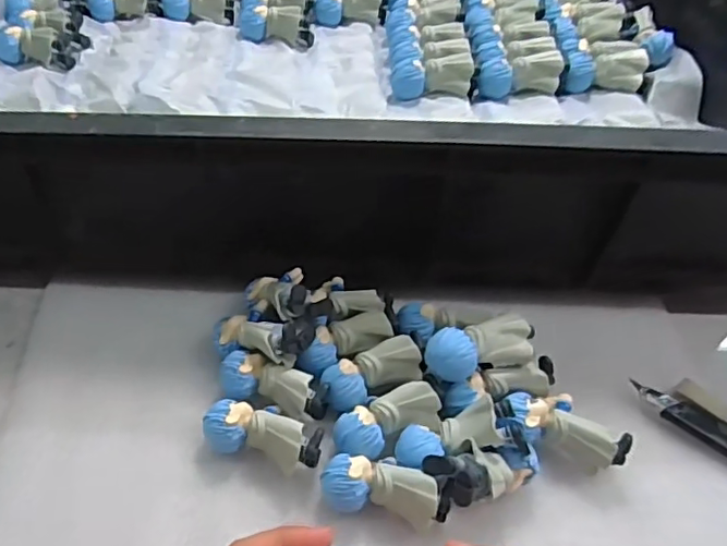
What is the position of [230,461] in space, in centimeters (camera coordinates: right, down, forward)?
(-7.4, 10.3, 32.2)

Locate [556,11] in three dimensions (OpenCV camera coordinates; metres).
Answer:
(0.150, -0.210, 0.537)

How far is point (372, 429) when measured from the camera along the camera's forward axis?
31.7 centimetres

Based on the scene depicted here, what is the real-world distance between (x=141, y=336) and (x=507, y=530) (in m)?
0.234

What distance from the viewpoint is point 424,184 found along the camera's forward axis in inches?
16.74

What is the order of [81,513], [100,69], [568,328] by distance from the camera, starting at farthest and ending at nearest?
[100,69]
[568,328]
[81,513]

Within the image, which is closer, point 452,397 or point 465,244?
point 452,397

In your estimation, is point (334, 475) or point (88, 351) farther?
point (88, 351)

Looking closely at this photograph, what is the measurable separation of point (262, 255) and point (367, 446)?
16.9 centimetres

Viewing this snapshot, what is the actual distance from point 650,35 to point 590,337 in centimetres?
25.9

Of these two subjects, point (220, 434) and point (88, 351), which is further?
point (88, 351)

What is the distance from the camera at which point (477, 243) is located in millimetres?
430

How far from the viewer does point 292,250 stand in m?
0.431

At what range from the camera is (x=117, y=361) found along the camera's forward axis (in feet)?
1.161

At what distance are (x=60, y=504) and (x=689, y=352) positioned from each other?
387mm

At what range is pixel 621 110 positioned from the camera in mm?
479

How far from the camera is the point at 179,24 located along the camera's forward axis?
20.48 inches

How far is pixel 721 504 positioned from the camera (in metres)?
0.339

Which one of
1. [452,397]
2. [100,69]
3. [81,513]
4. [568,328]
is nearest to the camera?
[81,513]

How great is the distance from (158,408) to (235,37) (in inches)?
12.88

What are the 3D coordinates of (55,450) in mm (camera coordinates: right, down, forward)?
(-170, 98, 313)

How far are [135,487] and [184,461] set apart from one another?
29 mm

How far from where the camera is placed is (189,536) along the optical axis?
0.961 ft
